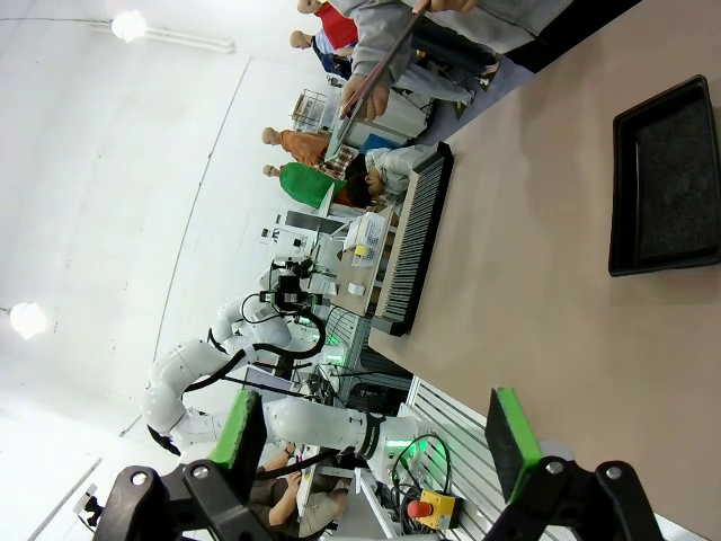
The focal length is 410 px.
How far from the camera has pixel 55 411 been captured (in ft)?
12.48

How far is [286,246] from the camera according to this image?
17.834 feet

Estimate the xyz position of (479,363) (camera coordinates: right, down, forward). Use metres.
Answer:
(0.181, 0.129, 0.607)

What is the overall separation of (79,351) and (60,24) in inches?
199.46

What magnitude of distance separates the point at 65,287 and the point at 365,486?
544.3 centimetres

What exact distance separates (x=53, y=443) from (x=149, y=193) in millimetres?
3488

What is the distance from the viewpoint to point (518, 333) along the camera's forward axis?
53.2 centimetres

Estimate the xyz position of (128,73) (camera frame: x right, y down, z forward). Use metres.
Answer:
(-3.494, -3.080, 4.770)

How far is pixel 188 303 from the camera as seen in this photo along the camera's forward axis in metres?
5.24

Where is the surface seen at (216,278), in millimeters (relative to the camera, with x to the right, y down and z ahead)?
(-2021, -22, 5348)

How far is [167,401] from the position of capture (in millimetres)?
891

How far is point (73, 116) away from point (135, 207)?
1818 millimetres

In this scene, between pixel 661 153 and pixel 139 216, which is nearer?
pixel 661 153

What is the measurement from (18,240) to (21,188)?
0.76 metres

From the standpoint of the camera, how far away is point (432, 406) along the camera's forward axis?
102.4 centimetres

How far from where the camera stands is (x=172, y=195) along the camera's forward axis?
16.757 ft

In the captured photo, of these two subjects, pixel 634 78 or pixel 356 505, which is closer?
pixel 634 78

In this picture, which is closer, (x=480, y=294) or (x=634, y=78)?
(x=634, y=78)

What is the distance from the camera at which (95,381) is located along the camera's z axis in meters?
4.77

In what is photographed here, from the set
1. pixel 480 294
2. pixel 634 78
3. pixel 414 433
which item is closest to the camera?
pixel 634 78

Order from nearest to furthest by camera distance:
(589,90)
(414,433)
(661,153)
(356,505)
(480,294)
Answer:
1. (661,153)
2. (589,90)
3. (480,294)
4. (414,433)
5. (356,505)

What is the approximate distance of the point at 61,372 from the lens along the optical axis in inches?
179.30

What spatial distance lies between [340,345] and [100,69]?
5.66 metres
